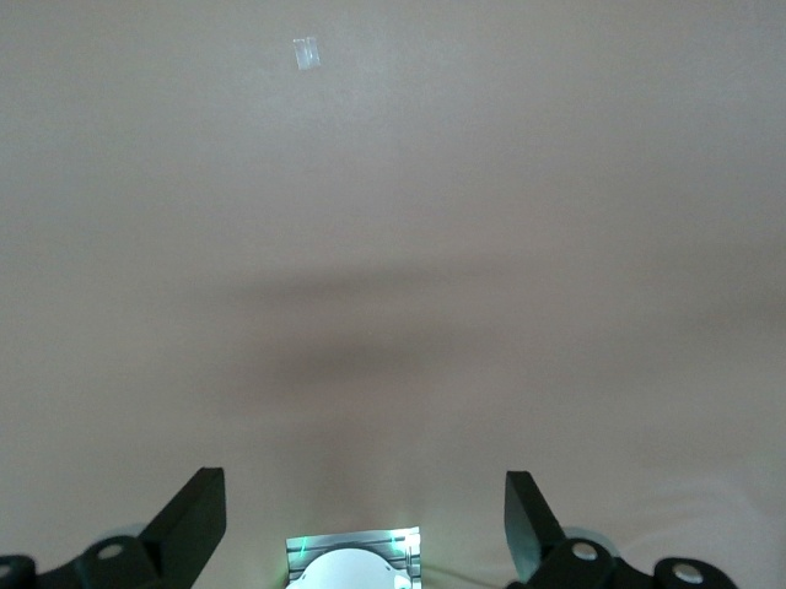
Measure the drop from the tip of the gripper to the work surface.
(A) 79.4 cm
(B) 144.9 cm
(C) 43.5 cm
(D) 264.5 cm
C

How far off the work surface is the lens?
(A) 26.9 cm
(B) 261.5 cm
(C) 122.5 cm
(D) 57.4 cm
D

